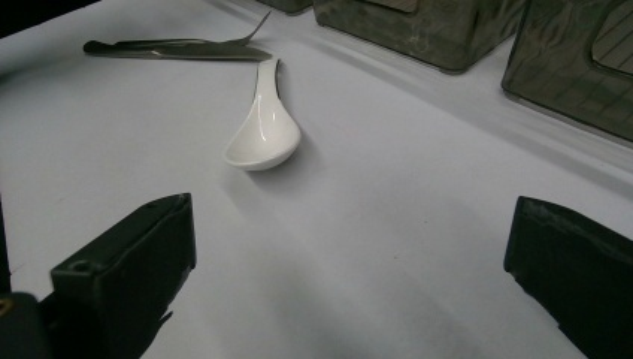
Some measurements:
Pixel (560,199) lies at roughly 141 mm from the camera.
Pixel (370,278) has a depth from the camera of 133 mm.
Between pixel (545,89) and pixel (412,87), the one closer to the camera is pixel (545,89).
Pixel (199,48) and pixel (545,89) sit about 263 mm from each other.
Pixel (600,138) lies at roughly 157 mm from the camera.
